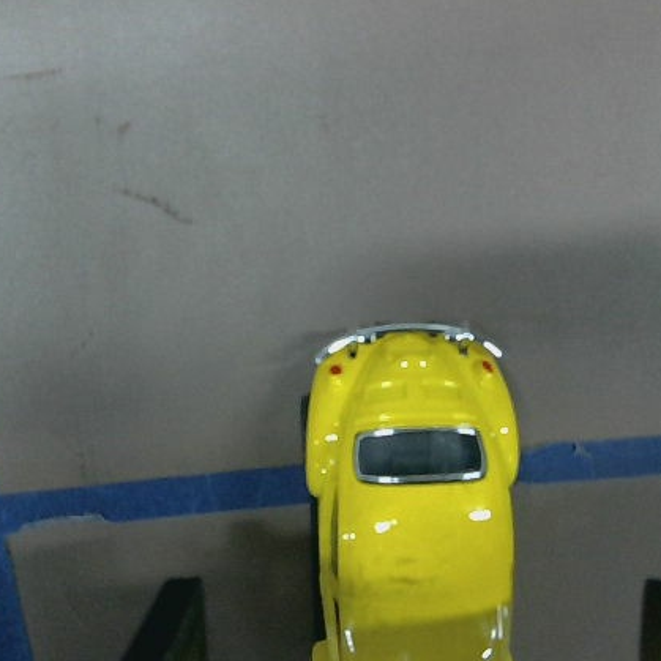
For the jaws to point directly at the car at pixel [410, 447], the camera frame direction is up.
